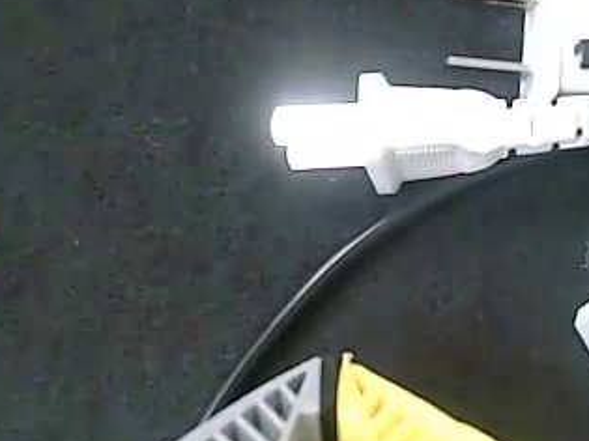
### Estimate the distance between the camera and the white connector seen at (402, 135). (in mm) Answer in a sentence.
The white connector seen at (402, 135) sits 133 millimetres from the camera.

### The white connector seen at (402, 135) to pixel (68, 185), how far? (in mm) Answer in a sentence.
Taking depth into account, the white connector seen at (402, 135) and pixel (68, 185) are 64 millimetres apart.

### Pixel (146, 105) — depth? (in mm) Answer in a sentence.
From where the picture was taken, pixel (146, 105) is about 160 millimetres away.

